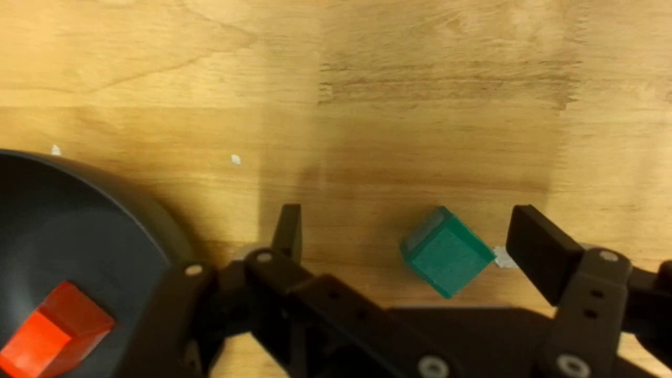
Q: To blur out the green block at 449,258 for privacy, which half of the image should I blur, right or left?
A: right
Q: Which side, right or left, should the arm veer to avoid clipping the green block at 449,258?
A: left
